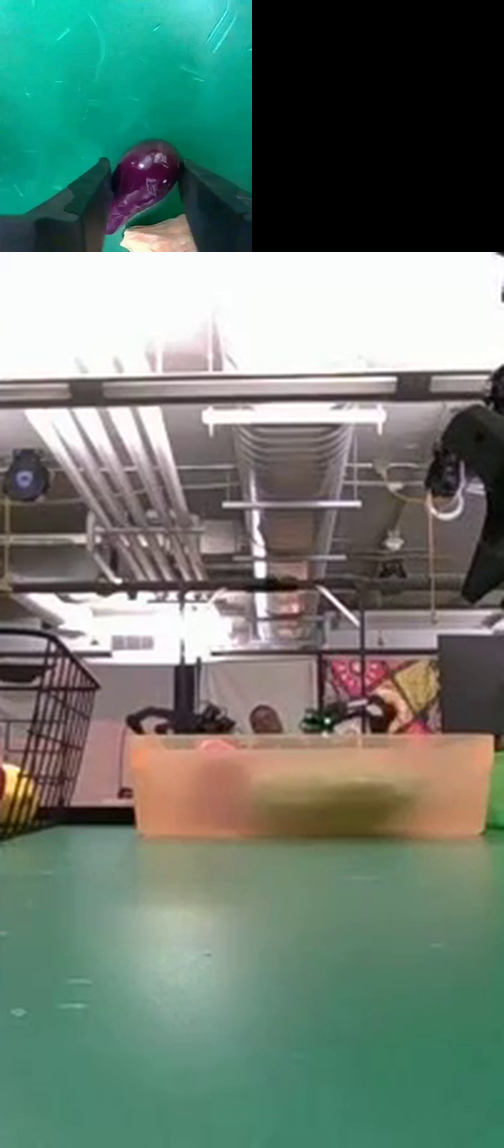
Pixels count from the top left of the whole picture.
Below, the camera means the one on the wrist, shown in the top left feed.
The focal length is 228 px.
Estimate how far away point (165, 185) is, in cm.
9.7
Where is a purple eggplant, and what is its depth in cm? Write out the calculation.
Location: (145, 177)
Endpoints: (120, 161), (151, 205)
Size in the image = √((151 − 120)² + (205 − 161)²) = 54 px
Actual size ≈ 2.4 cm
Depth = focal length × actual size ÷ size in the image = 228 × 2.4 ÷ 54 = 10.1 cm
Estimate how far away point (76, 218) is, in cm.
5.6
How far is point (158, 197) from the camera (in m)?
0.10
